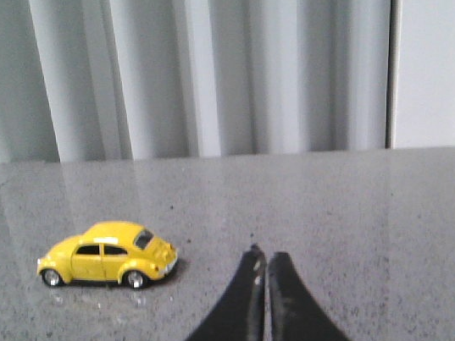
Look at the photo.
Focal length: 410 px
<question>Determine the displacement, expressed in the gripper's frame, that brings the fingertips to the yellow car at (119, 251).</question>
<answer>Left: 11.2 cm / down: 10.4 cm / forward: 18.3 cm</answer>
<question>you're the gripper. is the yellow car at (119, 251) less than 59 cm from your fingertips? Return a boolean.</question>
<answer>True</answer>
